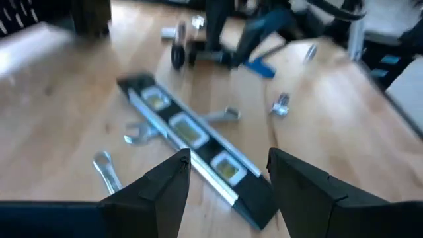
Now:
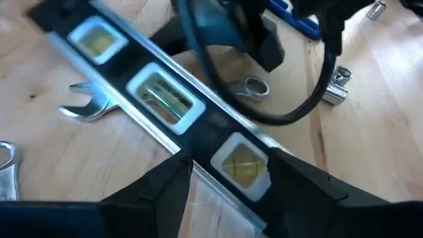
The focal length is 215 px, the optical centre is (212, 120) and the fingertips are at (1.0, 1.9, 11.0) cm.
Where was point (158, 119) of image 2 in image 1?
[184, 142]
